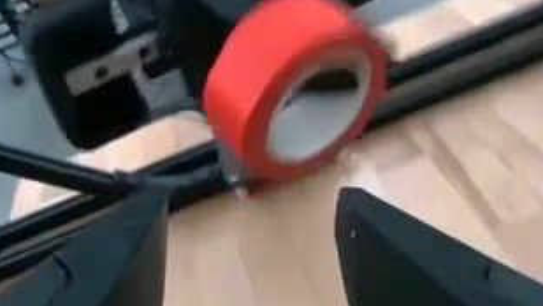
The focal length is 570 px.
As far as I can tell, the spot at x=176, y=204 is 58.9 cm from the camera.
The spot at x=468, y=241 appears at a camera distance of 45.7 cm.
Measured from the camera, the spot at x=529, y=20 is 61.4 cm away.
The spot at x=246, y=101 is at a depth of 17.6 cm.
The spot at x=354, y=153 sits 57.1 cm from the camera.
The spot at x=9, y=225 appears at a camera distance of 63.1 cm.
The spot at x=111, y=189 has a depth from the camera of 56.3 cm.
